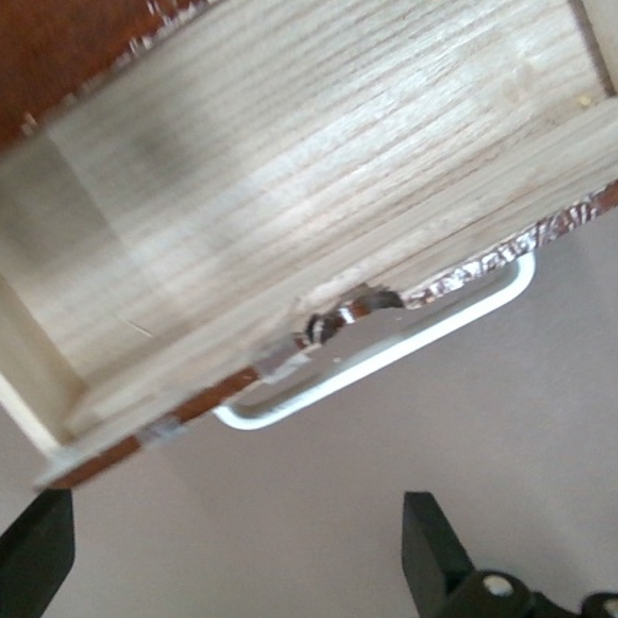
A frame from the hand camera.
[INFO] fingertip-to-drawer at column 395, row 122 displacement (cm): 6.7 to the right, 14.1 up and 11.1 forward
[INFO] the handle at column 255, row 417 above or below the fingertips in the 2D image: above
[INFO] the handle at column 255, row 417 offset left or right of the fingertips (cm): 0.1 to the right
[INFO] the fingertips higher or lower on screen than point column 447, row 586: higher
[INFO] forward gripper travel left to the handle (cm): 11.3
